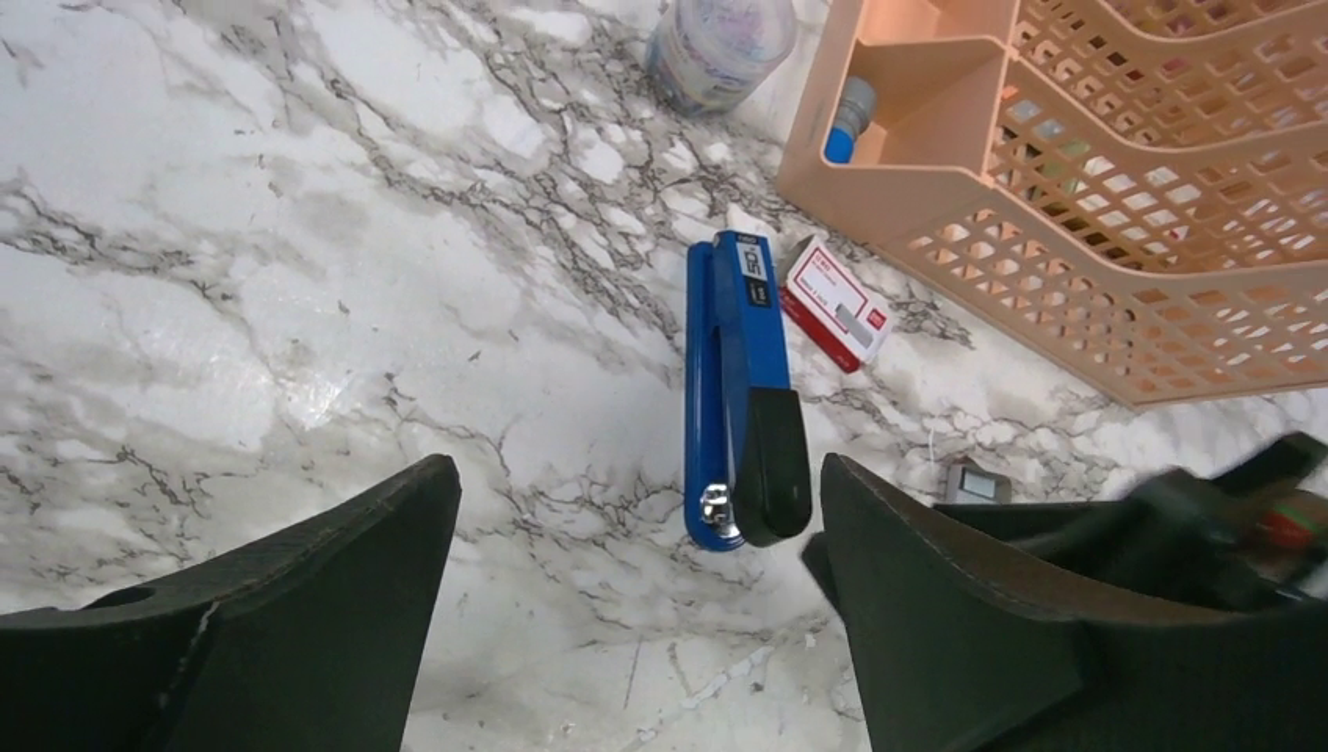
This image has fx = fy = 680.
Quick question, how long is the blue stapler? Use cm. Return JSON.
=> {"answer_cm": 14.2}
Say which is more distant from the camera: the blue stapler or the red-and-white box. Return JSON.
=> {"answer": "red-and-white box"}
